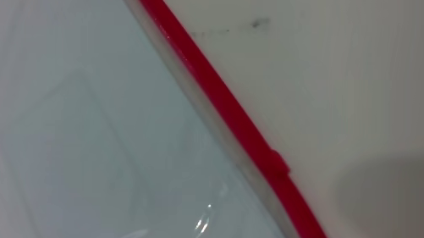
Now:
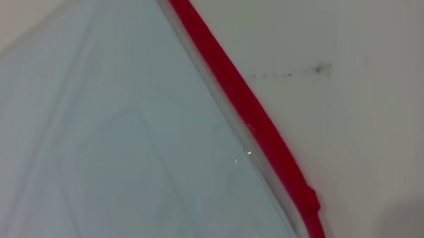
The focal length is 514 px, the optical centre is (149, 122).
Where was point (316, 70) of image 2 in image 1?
[254, 25]
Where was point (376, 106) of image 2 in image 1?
[313, 59]
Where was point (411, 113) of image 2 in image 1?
[348, 64]
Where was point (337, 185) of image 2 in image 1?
[276, 142]
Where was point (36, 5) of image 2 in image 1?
out of view
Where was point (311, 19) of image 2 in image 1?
out of view
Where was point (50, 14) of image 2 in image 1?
out of view
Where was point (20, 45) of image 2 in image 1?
out of view
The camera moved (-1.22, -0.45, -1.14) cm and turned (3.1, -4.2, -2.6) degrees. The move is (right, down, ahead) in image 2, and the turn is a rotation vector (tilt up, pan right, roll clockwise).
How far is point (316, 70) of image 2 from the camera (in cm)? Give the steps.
In image 1: (254, 25)
Lens distortion: small
With the camera's turn undone = (254, 25) rotated by (-3.1, 4.2, 2.6) degrees = (297, 58)
Disparity in x = 297 − 316 = -19 px
Pixels from centre = 297 − 149 = 148 px
Depth = (focal length × move right − pixels from centre × move ahead) / disparity = (514 × (-1.22) − 148 × (-1.14)) / (-19) = (-627.08 − (-168.72)) / (-19) = -458.36 / (-19) = 24.1 cm
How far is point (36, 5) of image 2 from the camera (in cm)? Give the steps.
In image 1: out of view, so can't triangulate
Depth ≈ 37.4 cm
